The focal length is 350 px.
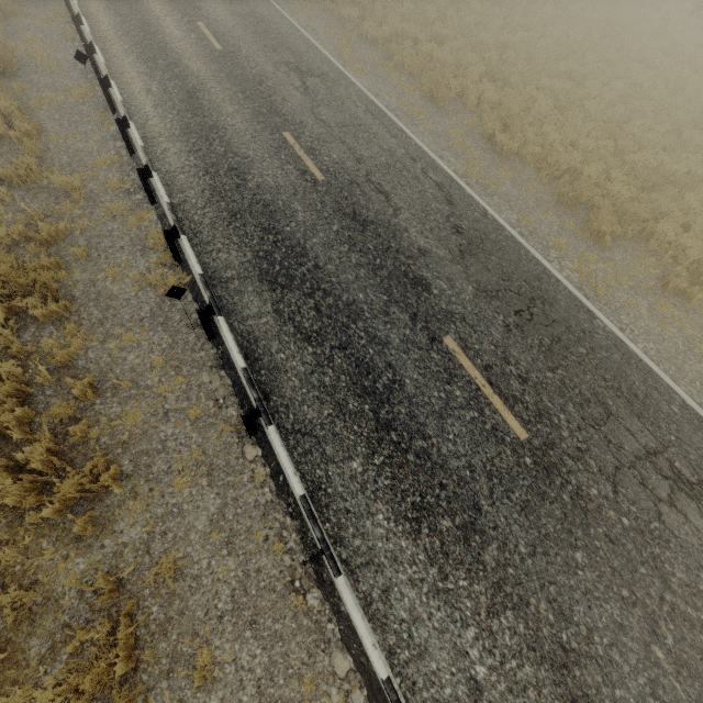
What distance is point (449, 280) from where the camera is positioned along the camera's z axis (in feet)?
24.7

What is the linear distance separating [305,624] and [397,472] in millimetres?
2271

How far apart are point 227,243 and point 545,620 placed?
8.29m

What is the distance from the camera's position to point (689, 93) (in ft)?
46.9

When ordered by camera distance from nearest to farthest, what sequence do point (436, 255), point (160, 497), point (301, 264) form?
point (160, 497) → point (301, 264) → point (436, 255)

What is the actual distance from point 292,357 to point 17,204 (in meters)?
7.16

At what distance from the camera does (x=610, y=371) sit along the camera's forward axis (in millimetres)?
6852

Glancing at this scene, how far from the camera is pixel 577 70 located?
14.4 m

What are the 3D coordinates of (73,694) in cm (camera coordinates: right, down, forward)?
(-307, 378, 387)

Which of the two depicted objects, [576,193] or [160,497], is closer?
[160,497]

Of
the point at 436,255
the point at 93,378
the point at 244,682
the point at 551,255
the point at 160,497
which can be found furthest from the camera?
the point at 551,255

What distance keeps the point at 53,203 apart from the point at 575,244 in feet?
40.8

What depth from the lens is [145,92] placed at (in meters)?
10.0

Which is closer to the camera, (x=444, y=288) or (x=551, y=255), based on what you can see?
(x=444, y=288)

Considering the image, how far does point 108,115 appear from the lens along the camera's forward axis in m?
9.57

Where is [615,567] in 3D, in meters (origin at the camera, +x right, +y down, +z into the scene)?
(3.78, 3.08, 5.02)

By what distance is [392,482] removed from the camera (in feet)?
17.5

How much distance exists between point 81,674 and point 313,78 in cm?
1479

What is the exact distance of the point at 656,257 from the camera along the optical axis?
30.3ft

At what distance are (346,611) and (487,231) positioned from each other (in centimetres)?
824

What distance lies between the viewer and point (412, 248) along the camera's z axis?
311 inches

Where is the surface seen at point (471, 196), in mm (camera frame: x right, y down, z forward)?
(3197, -4132, 9344)

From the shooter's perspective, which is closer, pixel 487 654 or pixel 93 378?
pixel 487 654
